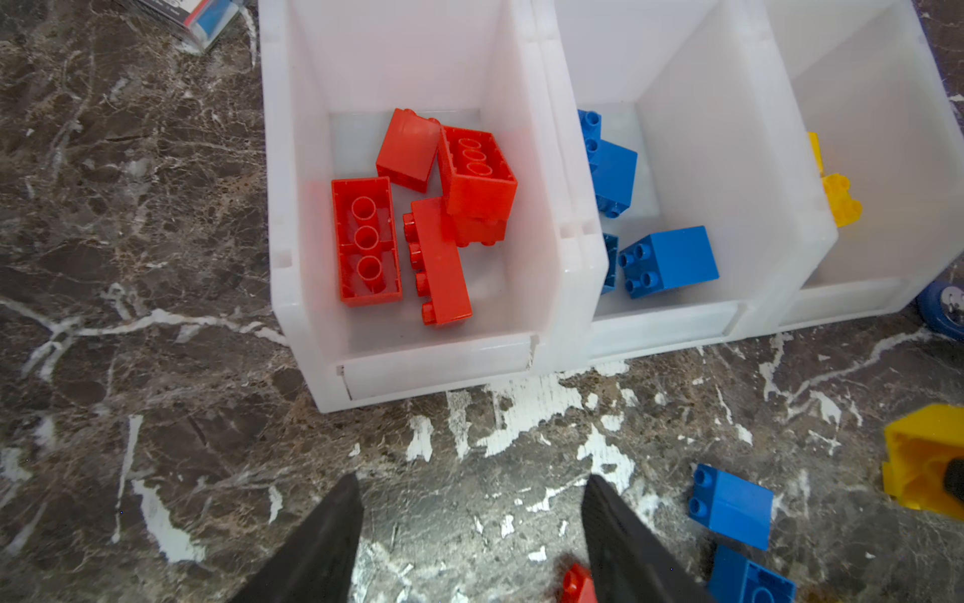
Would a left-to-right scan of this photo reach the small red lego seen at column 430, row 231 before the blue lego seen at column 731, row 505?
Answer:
yes
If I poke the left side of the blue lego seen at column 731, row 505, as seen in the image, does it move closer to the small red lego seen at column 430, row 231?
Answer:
no
